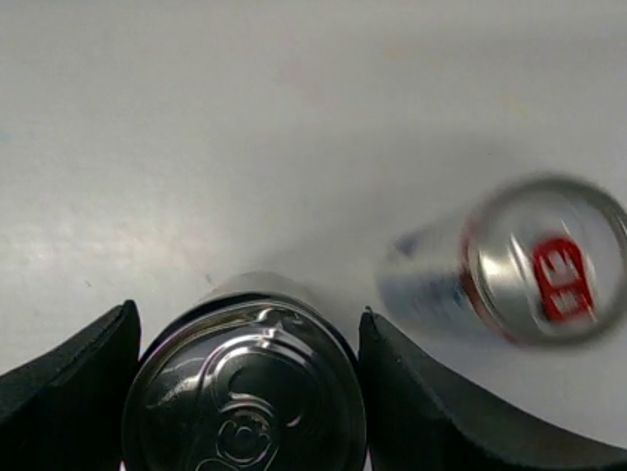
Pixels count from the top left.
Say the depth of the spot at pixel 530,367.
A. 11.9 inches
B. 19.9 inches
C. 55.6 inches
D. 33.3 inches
A. 11.9 inches
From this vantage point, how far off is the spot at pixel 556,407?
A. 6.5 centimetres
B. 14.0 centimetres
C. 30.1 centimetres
C. 30.1 centimetres
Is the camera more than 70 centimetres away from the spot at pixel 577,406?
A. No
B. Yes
A. No
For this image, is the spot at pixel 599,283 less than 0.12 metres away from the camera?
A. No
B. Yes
A. No
